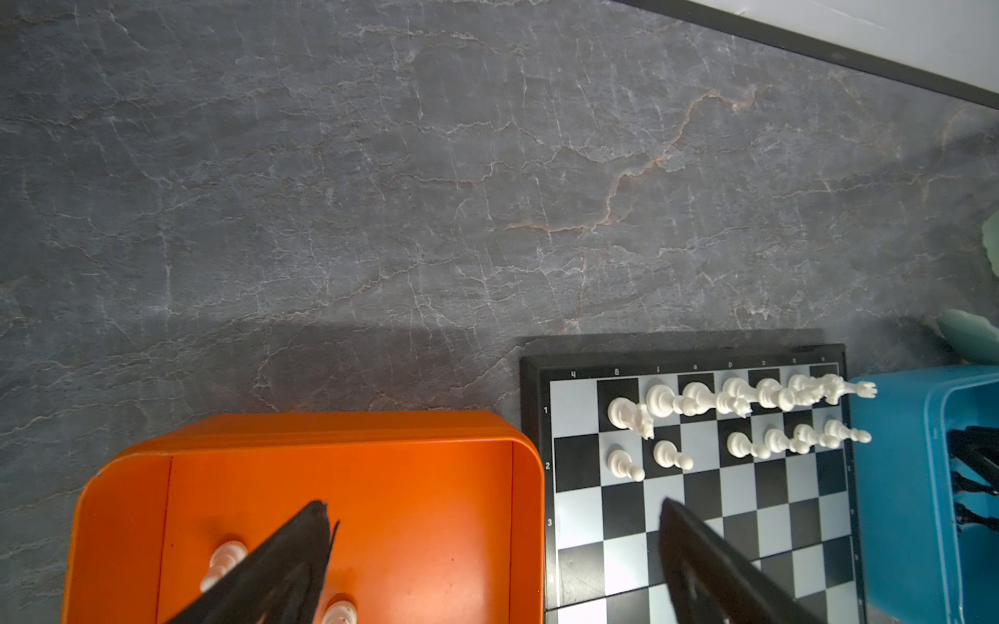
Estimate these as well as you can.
Q1. Of the white chessman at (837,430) and the pawn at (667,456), which would the gripper's fingertips have to travel farther to reach?
a: the pawn
b: the white chessman
A1. b

Q2. Moving the shallow orange plastic tray at (428,484) horizontally to reach the pawn: right or left?
a: left
b: right
A2. b

Q3. If the gripper moves 50 mm straight forward, do its fingertips undershoot the position level with the shallow orange plastic tray at (428,484)?
a: Yes
b: No
A3. a

Q4. which way should the gripper go, right or left, to line up with the board at (778,505)?
a: left
b: right
A4. b

Q5. Suppose the gripper extends 46 mm forward. Do the fingertips end up short of the point level with the board at (778,505)?
a: No
b: Yes
A5. b

